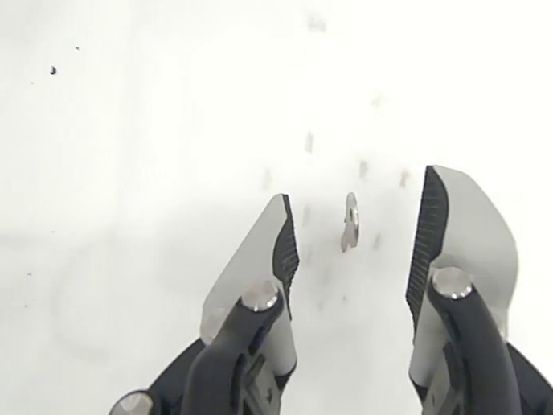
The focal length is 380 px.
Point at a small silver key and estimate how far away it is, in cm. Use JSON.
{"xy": [351, 219], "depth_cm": 15.4}
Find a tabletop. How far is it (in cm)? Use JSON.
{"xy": [58, 71], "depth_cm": 16.0}
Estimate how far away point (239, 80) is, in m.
0.158
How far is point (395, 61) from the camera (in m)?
0.158
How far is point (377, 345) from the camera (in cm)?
15.2
